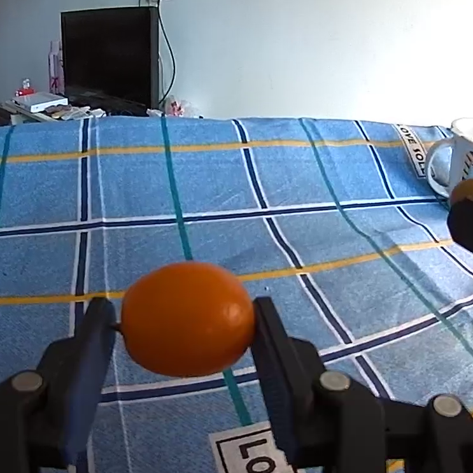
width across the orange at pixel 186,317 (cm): 3.7
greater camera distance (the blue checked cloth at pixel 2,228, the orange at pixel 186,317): blue checked cloth
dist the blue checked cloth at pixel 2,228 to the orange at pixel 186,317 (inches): 9.7
